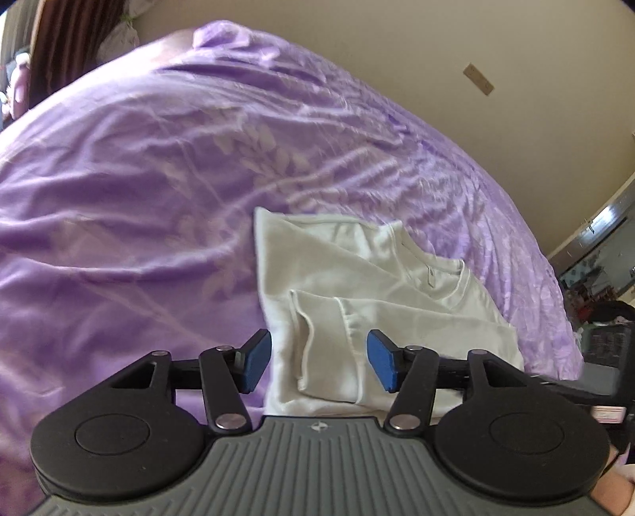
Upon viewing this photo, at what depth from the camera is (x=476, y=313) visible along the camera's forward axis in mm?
450

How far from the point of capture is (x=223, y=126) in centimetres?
30.9

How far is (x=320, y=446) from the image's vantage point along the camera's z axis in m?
0.053

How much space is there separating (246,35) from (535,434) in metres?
0.766

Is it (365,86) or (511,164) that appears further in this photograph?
(511,164)

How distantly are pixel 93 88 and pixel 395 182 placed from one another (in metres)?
0.514

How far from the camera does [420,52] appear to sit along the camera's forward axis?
1346mm

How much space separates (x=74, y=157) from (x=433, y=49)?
1885mm

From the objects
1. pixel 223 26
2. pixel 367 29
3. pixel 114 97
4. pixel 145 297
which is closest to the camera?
pixel 145 297

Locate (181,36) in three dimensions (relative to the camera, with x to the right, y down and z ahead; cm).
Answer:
(-47.3, -78.5, 70.7)

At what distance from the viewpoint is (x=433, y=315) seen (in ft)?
1.265

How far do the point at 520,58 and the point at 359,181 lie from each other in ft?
6.333

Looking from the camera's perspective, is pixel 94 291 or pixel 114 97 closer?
pixel 94 291

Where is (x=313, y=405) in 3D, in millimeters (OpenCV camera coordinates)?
(-4, 109, 210)

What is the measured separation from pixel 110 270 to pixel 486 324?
529 mm

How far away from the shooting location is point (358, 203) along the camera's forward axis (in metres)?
0.417

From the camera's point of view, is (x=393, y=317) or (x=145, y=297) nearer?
(x=145, y=297)

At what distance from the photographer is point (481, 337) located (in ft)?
1.382

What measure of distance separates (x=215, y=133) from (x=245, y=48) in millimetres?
392

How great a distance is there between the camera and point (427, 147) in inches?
34.91

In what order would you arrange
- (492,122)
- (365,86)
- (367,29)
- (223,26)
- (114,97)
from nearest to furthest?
1. (114,97)
2. (223,26)
3. (365,86)
4. (367,29)
5. (492,122)

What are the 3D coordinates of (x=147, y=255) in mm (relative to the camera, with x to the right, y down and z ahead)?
(-133, -8, 202)

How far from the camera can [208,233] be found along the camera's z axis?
255mm
